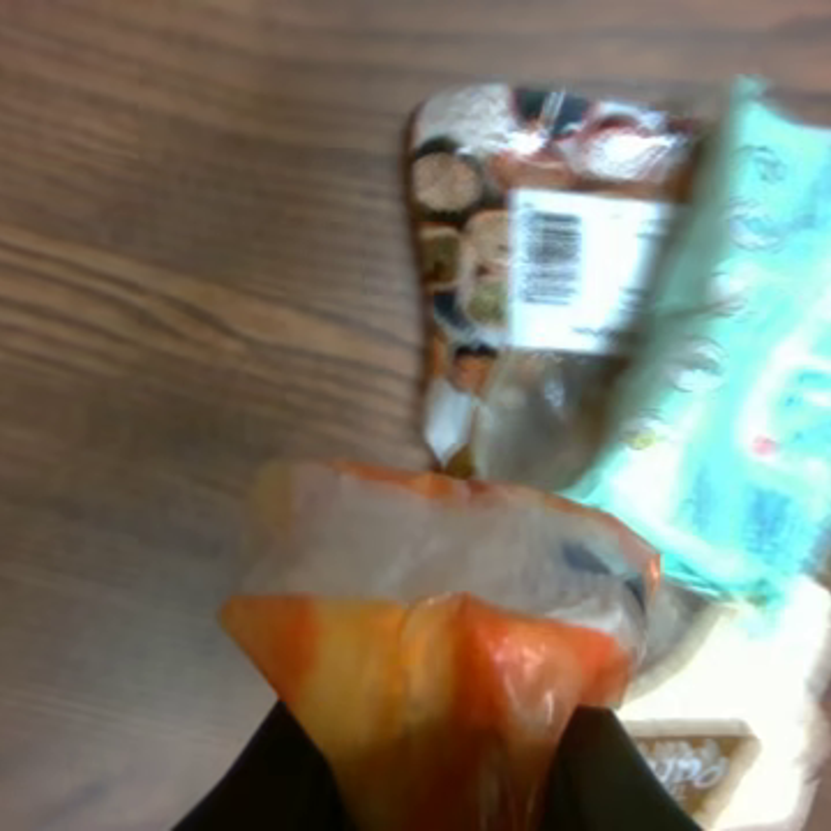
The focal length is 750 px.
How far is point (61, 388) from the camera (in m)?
0.212
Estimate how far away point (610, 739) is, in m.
0.069
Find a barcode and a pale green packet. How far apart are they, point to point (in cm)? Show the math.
Barcode: at (555, 229), depth ~ 18.7 cm
Pale green packet: at (806, 278), depth ~ 17.4 cm
Gap across the image ~ 5.8 cm
Depth gap = 18.7 - 17.4 = 1.3 cm
Straight-line distance = sqrt(gap across the image**2 + depth gap**2) = sqrt(5.8**2 + 1.3**2) = 5.9 cm
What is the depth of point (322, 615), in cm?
7.3
